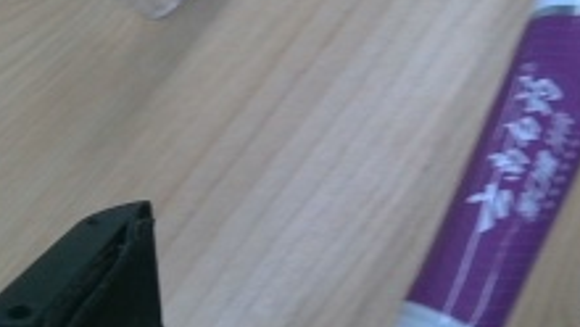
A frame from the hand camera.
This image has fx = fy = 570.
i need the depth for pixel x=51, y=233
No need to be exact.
approx. 8 in
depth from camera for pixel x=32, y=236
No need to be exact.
approx. 8 in
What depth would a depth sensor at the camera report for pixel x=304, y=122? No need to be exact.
approx. 8 in
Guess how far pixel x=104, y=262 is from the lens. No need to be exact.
approx. 3 in
